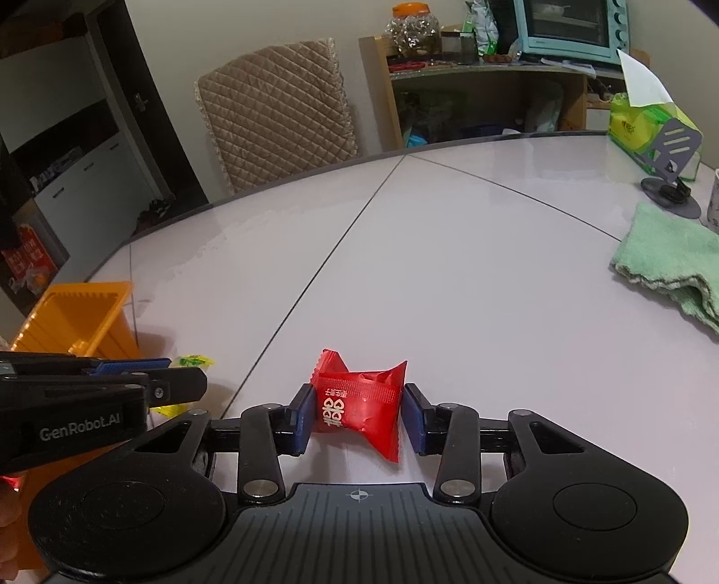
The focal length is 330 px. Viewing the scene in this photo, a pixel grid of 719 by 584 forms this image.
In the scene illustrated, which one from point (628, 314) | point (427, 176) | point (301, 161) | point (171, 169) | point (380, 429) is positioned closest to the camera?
point (380, 429)

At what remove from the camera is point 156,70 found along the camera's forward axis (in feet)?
2.678

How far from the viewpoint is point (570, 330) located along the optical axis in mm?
184

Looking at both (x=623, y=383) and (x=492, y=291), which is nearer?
(x=623, y=383)

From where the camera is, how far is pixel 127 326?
22.1 centimetres

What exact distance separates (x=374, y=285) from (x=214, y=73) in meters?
0.940

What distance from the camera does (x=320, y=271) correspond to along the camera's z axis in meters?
0.275

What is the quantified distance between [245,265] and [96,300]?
0.488 feet

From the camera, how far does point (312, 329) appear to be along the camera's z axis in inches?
9.18

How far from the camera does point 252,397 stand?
20.4cm

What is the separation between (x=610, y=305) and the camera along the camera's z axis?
18.7 centimetres

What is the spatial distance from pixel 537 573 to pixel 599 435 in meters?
0.146

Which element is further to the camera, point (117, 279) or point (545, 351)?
point (117, 279)

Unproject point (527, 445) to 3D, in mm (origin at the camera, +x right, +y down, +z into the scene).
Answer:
(40, 33, 69)

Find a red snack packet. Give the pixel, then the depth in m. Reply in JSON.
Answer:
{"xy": [360, 404], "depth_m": 0.133}

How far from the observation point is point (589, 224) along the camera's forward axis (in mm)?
246

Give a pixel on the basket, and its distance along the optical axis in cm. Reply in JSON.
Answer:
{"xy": [81, 297], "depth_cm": 23.6}

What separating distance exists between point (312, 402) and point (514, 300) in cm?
15.6

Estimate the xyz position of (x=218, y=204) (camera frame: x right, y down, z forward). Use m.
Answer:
(-0.202, -0.152, 0.433)
